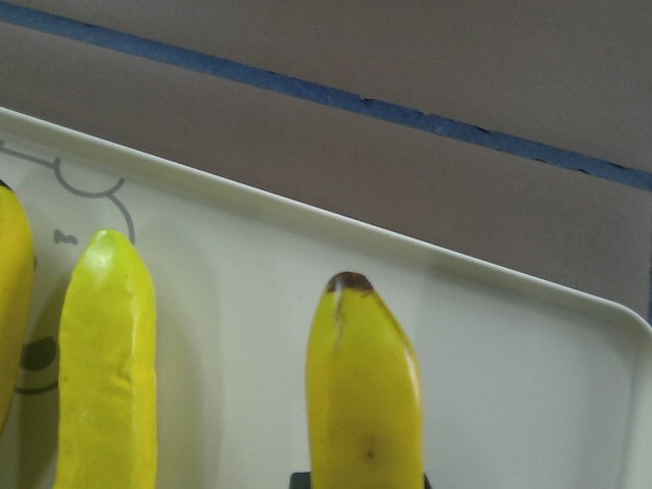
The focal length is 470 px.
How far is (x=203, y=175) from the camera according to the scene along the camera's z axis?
21.0cm

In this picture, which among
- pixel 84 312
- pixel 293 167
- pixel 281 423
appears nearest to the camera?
pixel 84 312

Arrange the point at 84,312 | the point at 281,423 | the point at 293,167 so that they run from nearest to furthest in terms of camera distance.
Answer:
the point at 84,312
the point at 281,423
the point at 293,167

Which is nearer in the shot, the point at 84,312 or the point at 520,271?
the point at 84,312

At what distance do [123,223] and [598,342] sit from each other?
22.5 centimetres

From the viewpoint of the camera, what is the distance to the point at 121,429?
167 mm

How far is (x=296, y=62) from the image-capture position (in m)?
0.23

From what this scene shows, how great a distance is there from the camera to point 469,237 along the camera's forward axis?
228 mm

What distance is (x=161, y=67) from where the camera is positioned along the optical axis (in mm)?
225

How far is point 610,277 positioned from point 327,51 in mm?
179

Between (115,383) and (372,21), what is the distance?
0.670 ft

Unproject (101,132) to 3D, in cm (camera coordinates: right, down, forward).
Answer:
(-10.3, -5.2, 21.6)

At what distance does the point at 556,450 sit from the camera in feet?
0.70

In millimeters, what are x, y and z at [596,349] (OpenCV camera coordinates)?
(127, 48, 222)

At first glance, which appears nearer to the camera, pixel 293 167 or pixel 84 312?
pixel 84 312

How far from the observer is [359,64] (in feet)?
0.78

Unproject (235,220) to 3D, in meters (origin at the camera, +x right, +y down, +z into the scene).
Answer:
(-0.041, -0.012, 0.215)

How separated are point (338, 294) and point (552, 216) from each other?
0.525ft

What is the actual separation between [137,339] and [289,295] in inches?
2.61

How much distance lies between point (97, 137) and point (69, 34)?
5.3cm

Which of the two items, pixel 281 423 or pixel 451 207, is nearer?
pixel 281 423

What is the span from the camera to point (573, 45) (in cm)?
25.3

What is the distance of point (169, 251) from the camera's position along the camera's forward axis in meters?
0.21
